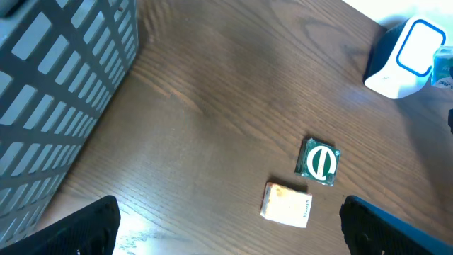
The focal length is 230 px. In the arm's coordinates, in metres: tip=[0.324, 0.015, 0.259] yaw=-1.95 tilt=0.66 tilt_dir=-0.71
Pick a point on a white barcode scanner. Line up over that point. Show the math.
White barcode scanner: at (400, 67)
Where the gripper would land: (184, 177)
Offset right in the picture ≈ 0.358 m
Offset up in the picture ≈ 0.192 m
Picture right, in the arm's axes = (cos(yaw), sin(yaw)) = (cos(-1.95), sin(-1.95)) = (-0.370, -0.929)
Picture up, in the arm's axes = (-sin(yaw), cos(yaw)) = (0.929, -0.370)
Move = offset right × picture right + offset up × picture up = 0.358 × (-0.370, -0.929) + 0.192 × (0.929, -0.370) = (0.046, -0.404) m
Target = tip + move = (0.324, 0.015) + (0.046, -0.404) = (0.370, -0.389) m
Distance to move = √(0.046² + (-0.404)²) = 0.407 m
Already lined up (within 0.02 m)? 0.407 ≥ 0.02, so no
